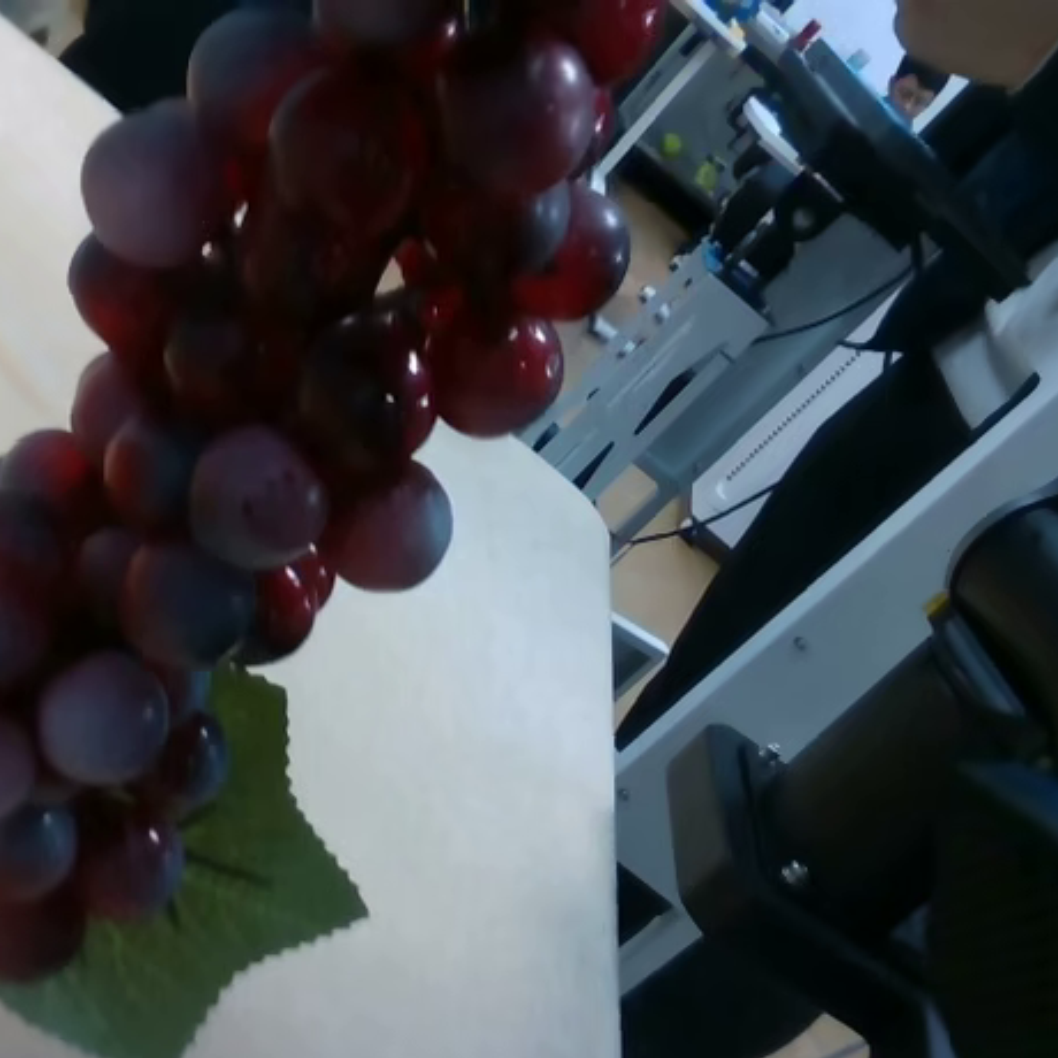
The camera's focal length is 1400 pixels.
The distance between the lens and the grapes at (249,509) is 0.17 metres.
